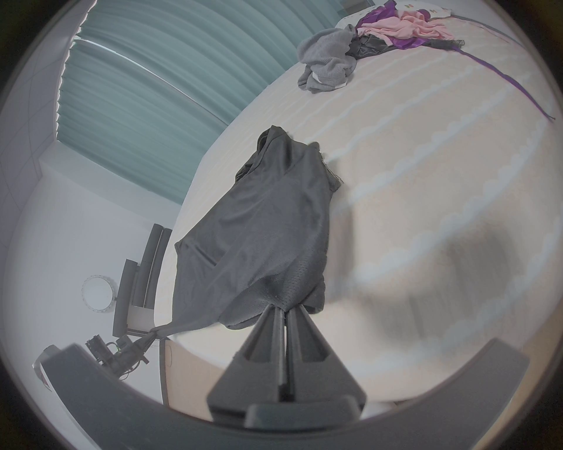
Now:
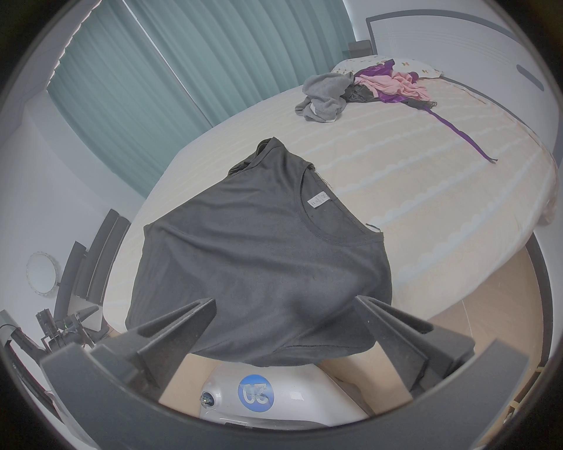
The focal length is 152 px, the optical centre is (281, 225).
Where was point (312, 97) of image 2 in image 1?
[310, 63]
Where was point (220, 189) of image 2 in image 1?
[229, 201]
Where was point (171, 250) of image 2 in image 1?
[195, 270]
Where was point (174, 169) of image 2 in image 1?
[198, 178]
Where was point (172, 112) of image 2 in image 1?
[186, 122]
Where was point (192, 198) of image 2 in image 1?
[209, 211]
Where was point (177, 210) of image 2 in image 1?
[198, 226]
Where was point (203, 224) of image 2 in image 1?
[216, 243]
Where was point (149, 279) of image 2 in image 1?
[182, 298]
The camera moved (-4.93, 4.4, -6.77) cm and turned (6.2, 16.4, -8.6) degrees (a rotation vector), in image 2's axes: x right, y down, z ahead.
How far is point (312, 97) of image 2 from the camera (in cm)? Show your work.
Same point in image 1: (310, 63)
Lens distortion: too large to triangulate
Depth ~ 38.1 cm
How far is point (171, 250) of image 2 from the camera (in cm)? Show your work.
Same point in image 1: (195, 270)
Lens distortion: too large to triangulate
Depth ~ 32.3 cm
